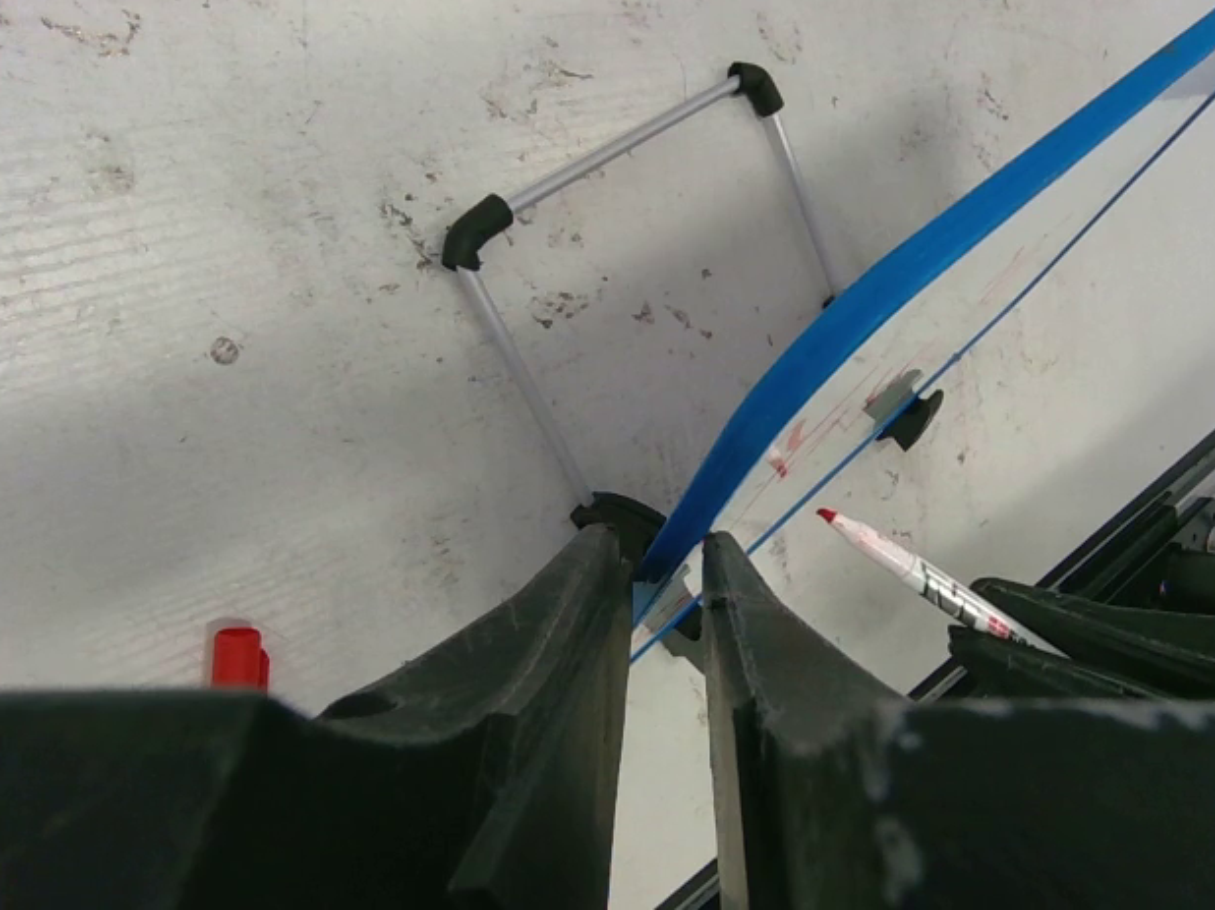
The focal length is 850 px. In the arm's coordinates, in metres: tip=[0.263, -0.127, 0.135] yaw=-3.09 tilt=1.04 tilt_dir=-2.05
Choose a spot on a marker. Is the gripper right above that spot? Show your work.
Marker: at (928, 580)
Where the gripper would land: (389, 490)
Error right in the picture ~ 0.135 m
Error up in the picture ~ -0.030 m
Picture right, in the arm's axes = (cos(yaw), sin(yaw)) = (cos(-3.09), sin(-3.09)) = (-0.999, -0.052)
Picture up, in the arm's axes = (-sin(yaw), cos(yaw)) = (0.052, -0.999)
Move = error right * picture right + error up * picture up = 0.135 * (-0.999, -0.052) + (-0.030) * (0.052, -0.999) = (-0.136, 0.023) m
Goal = tip + move = (0.263, -0.127) + (-0.136, 0.023) = (0.127, -0.104) m
Distance to move = sqrt((-0.136)**2 + 0.023**2) = 0.138 m
Lined up (within 0.02 m)? 0.138 >= 0.02, so no
